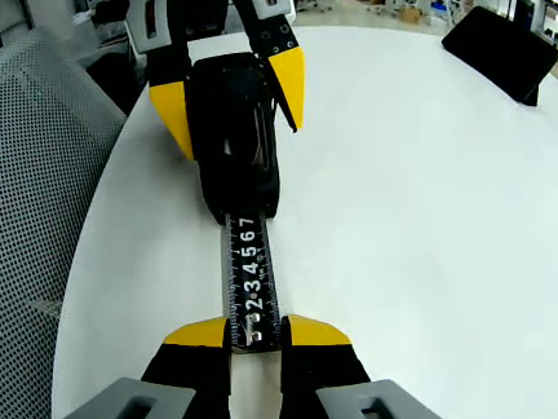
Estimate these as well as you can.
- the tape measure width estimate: 2.2 centimeters
